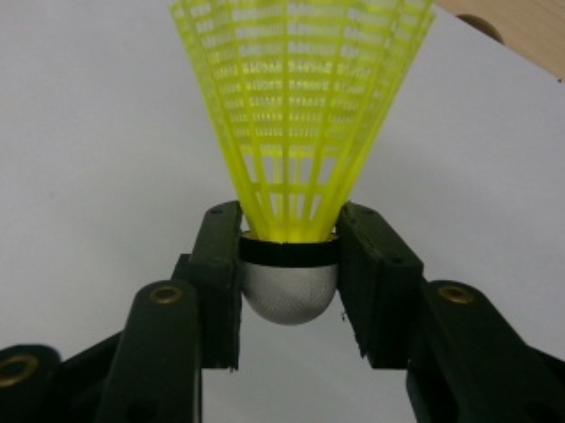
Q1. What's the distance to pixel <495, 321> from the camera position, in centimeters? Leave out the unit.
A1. 6.5

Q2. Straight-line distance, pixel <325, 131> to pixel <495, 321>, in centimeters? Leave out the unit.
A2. 4.2

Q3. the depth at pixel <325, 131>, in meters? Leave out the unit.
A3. 0.069

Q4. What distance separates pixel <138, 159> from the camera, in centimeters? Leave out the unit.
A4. 20.1

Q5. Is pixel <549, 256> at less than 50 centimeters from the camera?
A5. yes

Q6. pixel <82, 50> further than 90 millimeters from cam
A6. yes

